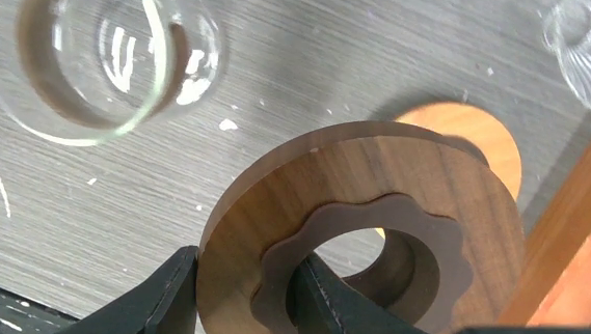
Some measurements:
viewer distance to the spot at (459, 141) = 28.8 centimeters
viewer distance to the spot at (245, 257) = 12.6 centimeters
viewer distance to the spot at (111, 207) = 31.5 centimeters
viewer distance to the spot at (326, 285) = 10.6 centimeters
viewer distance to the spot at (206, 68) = 29.5 centimeters
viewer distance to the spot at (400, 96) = 30.4 centimeters
